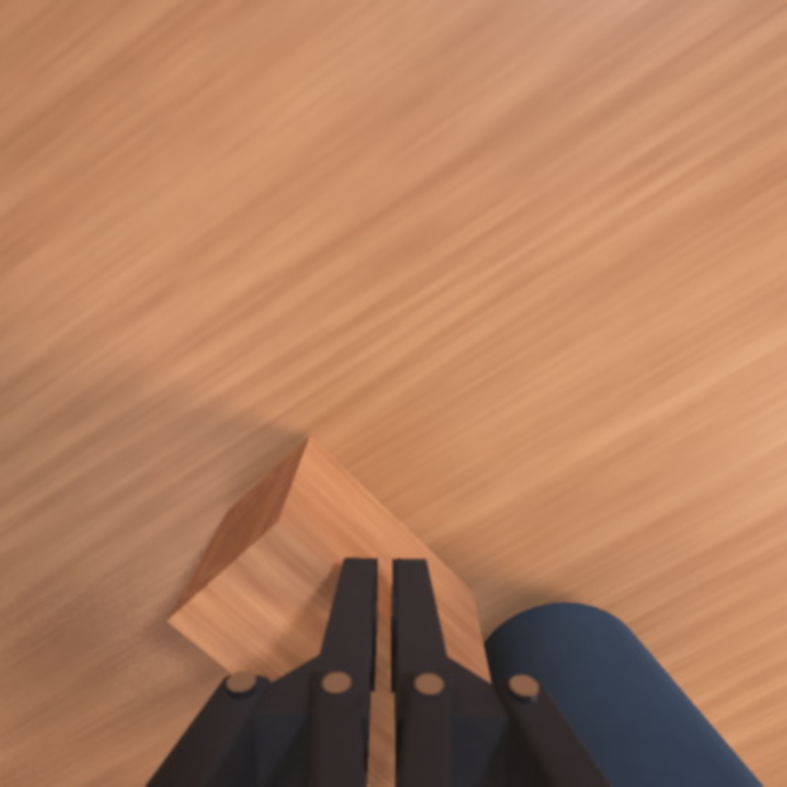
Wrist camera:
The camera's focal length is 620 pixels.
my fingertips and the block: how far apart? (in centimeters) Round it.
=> It's 2 cm.
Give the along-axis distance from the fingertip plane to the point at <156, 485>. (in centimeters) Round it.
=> 6 cm or so.
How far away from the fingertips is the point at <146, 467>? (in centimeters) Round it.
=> Around 10 cm to the point at <146, 467>.
